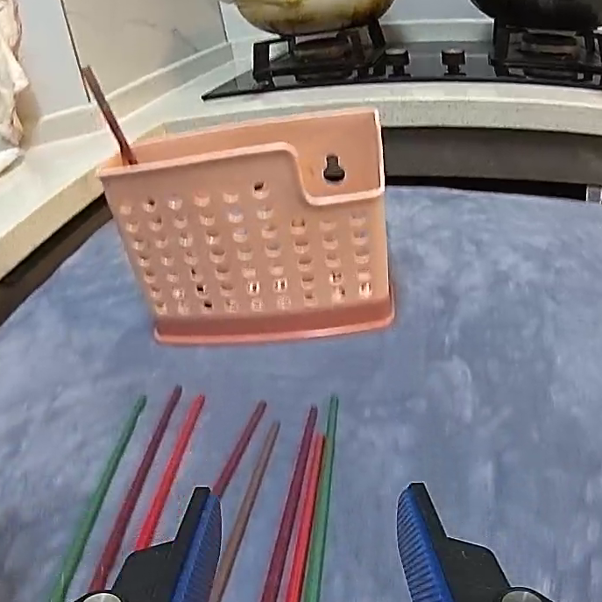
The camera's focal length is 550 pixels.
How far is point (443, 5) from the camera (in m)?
1.01
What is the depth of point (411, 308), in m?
0.40
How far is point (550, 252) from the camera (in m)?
0.43
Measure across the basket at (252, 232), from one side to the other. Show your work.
Actual size: about 15.8 cm
Edge pixels: (236, 124), (260, 341)
Size in the image = sqrt((260 - 236)^2 + (341 - 124)^2) = 218 px
